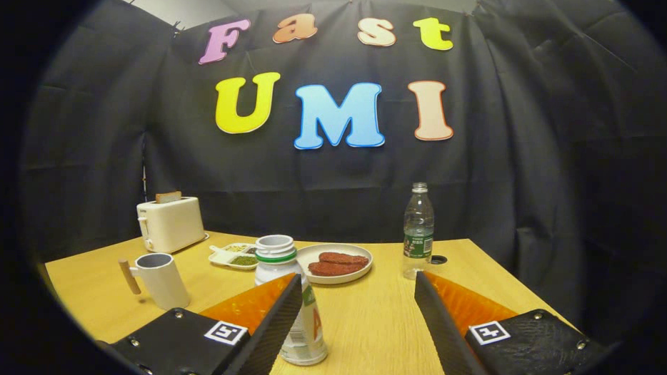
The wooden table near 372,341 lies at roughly 0.246 m from the camera.
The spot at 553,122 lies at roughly 0.532 m from the camera.
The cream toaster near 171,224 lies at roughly 0.637 m from the camera.
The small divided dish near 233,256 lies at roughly 0.564 m from the camera.
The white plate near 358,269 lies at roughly 0.476 m from the camera.
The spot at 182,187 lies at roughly 1.068 m from the camera.
